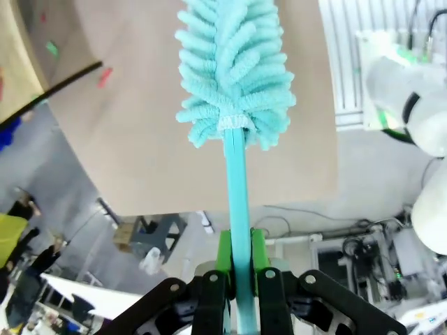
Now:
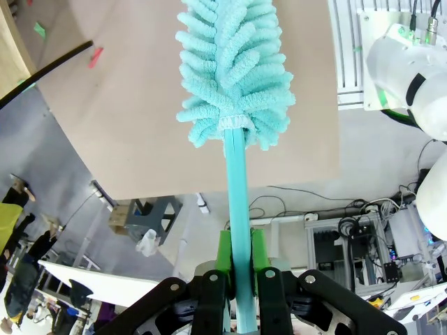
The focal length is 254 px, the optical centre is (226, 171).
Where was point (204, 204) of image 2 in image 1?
[209, 224]
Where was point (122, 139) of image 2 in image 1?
[129, 158]
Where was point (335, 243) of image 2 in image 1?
[339, 263]
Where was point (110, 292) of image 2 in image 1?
[112, 308]
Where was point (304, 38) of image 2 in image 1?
[304, 62]
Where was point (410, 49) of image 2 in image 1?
[407, 68]
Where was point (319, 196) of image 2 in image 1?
[323, 216]
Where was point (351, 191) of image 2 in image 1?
[355, 211]
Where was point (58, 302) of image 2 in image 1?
[59, 316]
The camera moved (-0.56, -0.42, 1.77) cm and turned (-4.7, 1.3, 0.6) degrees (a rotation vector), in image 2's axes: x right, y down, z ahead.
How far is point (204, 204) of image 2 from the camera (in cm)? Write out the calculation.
Match in image 1: (209, 224)
Lens distortion: small
Corrected for the turn = (209, 224) rotated by (4.7, -1.3, -0.6) degrees = (204, 203)
Shift in y = 203 - 204 = -1 px, too small to triangulate
Estimated depth ≈ 202.9 cm
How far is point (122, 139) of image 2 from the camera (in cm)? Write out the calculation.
Match in image 1: (129, 158)
Lens distortion: too large to triangulate
Estimated depth ≈ 52.3 cm
